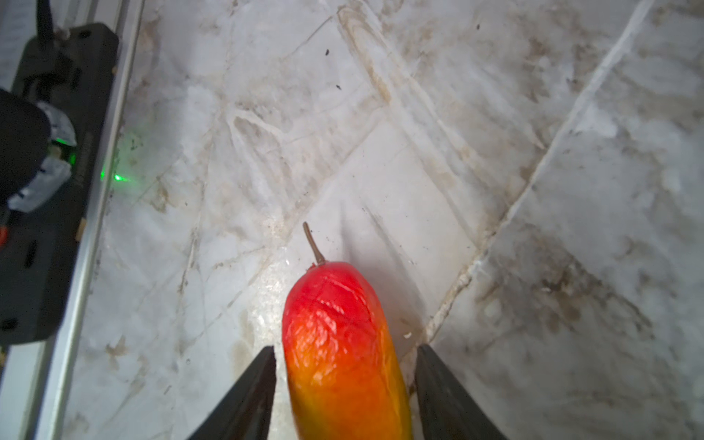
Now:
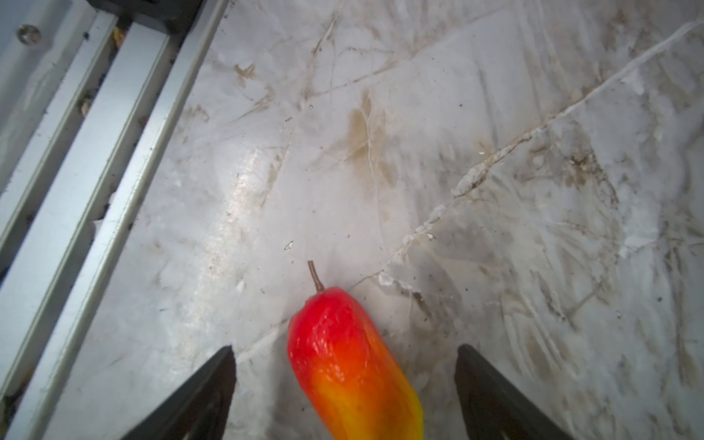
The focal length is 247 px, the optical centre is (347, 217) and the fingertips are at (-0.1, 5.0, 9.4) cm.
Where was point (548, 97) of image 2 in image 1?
[476, 208]
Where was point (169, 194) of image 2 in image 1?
out of view
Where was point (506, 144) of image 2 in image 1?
[438, 306]
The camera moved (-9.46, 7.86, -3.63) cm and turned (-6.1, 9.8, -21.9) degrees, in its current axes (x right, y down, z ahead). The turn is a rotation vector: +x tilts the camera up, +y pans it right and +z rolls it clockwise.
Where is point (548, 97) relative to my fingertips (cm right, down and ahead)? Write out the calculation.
Same point in image 1: (476, 208)
Lens distortion: small
Corrected for the turn = (476, 208) rotated by (6.1, -9.8, 21.9) degrees = (426, 222)
Shift in y = 222 - 97 = 125 px
Pixels from centre = 222 - 217 = 5 px
Depth = (focal length * move down - pixels from centre * move ahead) / shift = (247 * 7.86 - 5 * (-3.63)) / 125 = (1941.42 - (-18.15)) / 125 = 1959.57 / 125 = 15.7 cm
Right of the camera ≈ 12.9 cm
Down from the camera ≈ -7.2 cm
From the fingertips = (right, down, depth) - fingertips = (12.9, -7.2, 15.7) - (-0.1, 5.0, 9.4) = (13.0, -12.2, 6.3) cm
Between the fingers? no
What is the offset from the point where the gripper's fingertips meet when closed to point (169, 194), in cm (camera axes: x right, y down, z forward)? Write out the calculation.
Same point in image 1: out of view, so can't triangulate
Estimated depth ≈ 13.1 cm
Right of the camera = (x - centre x) * depth / focal length = (169 - 347) * 13.1 / 247 = -9.4 cm
Down from the camera = (y - centre y) * depth / focal length = (194 - 217) * 13.1 / 247 = -1.2 cm
From the fingertips = (right, down, depth) - fingertips = (-9.4, -1.2, 13.1) - (-0.1, 5.0, 9.4) = (-9.3, -6.2, 3.7) cm
Between the fingers? no
